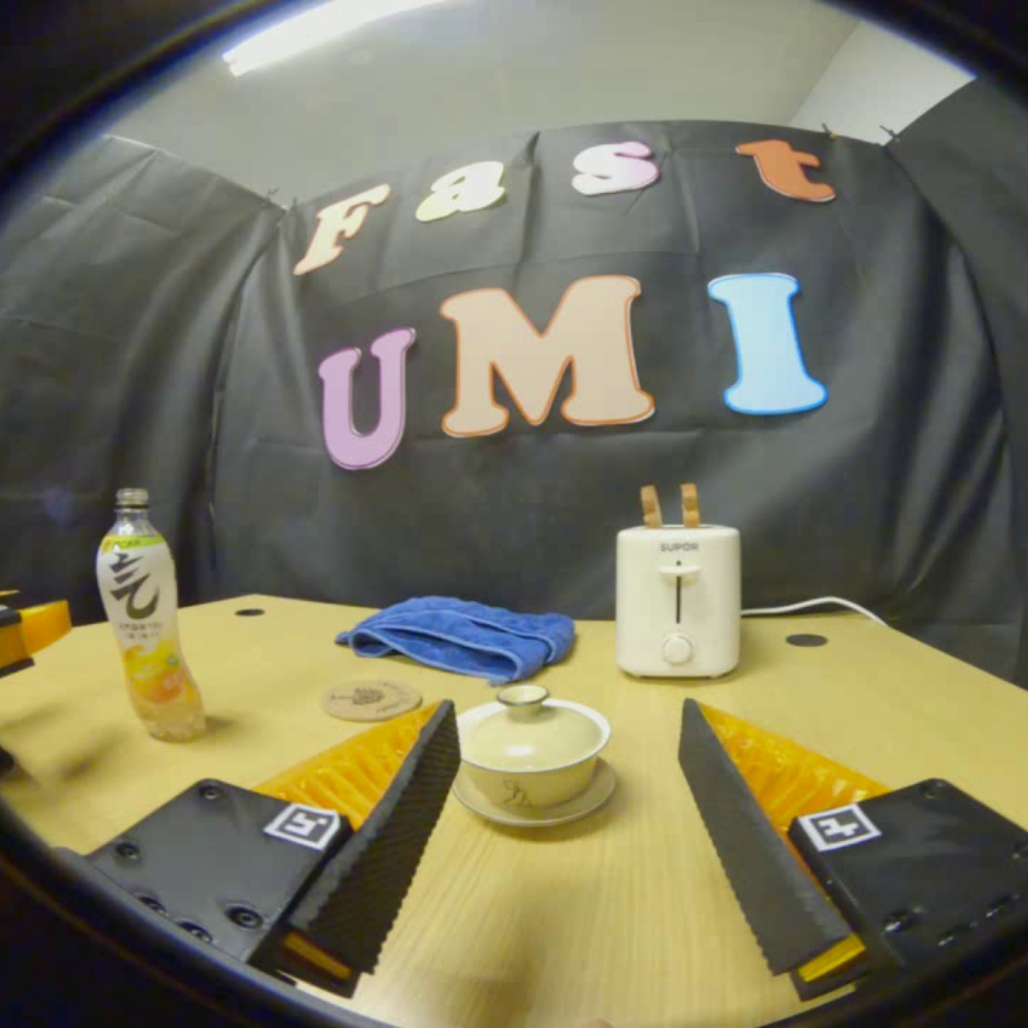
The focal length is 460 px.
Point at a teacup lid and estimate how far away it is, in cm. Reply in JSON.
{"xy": [540, 733], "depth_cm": 20.8}
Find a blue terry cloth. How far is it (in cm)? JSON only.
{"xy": [463, 637], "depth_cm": 47.8}
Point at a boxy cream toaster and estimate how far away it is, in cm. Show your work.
Location: (678, 558)
Edge pixels: (616, 580), (740, 580)
Apparent span = 740 - 616 = 124 px
True span ~ 12.3 cm
Depth = focal length * true span / apparent span = 460 * 12.3 / 124 = 45.6 cm
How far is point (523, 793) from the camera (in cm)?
18.4
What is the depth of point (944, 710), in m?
0.255
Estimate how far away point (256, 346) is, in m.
0.868
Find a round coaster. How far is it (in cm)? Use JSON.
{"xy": [361, 701], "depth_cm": 34.8}
